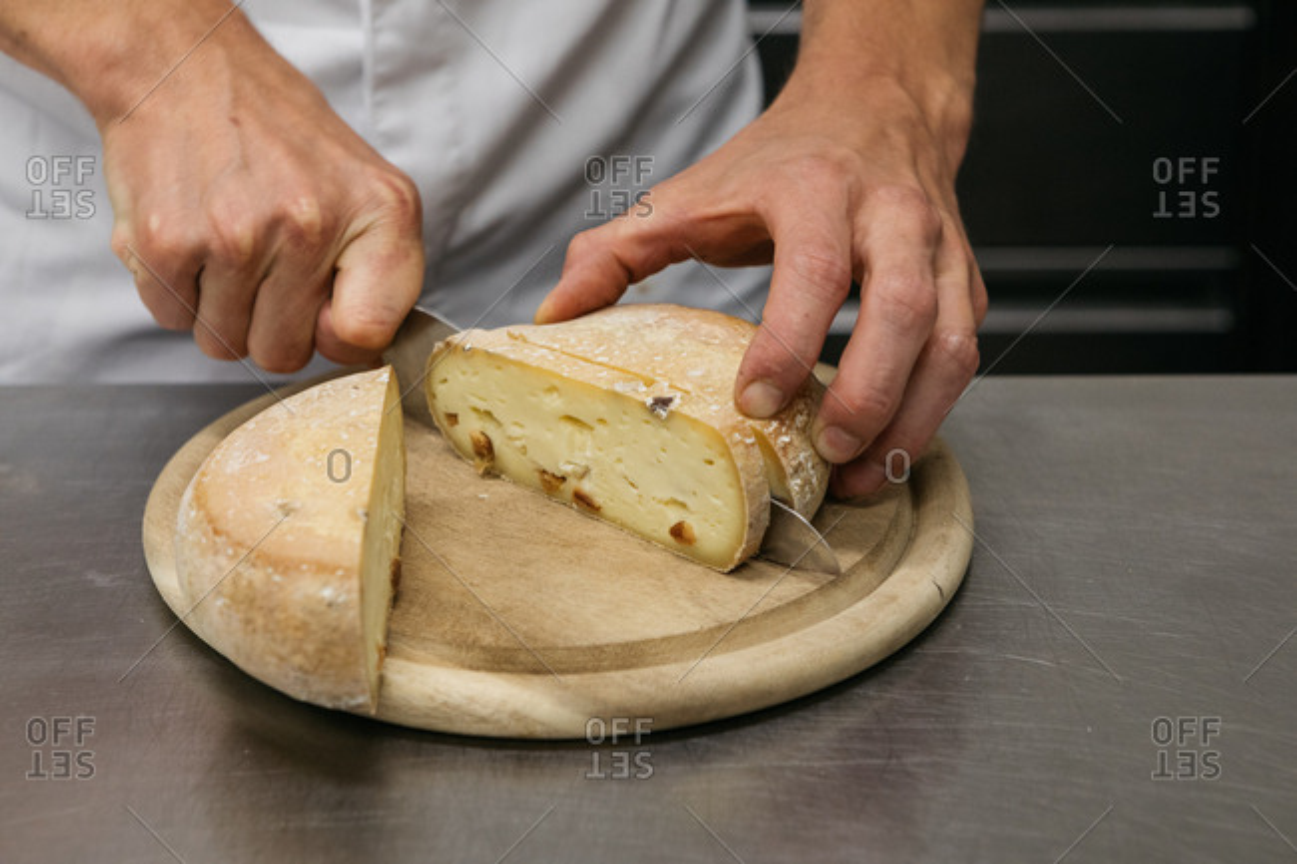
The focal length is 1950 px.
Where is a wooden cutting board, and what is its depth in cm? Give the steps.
Position in the image: (617, 601)
Opposite edges: (156, 583), (940, 607)
Apparent span = sqrt((940 - 156)^2 + (607 - 583)^2) = 784 px
Real span: about 25.5 cm
Distance = focal length * real span / apparent span = 1950 * 25.5 / 784 = 63.4 cm
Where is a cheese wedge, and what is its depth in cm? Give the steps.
Position in the image: (629, 426)
Opposite edges: (430, 362), (825, 485)
Apparent span = sqrt((825 - 430)^2 + (485 - 362)^2) = 414 px
Real span: about 14.8 cm
Distance = focal length * real span / apparent span = 1950 * 14.8 / 414 = 69.7 cm
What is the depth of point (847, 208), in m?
0.691
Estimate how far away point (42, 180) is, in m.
0.820
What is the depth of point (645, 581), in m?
0.658
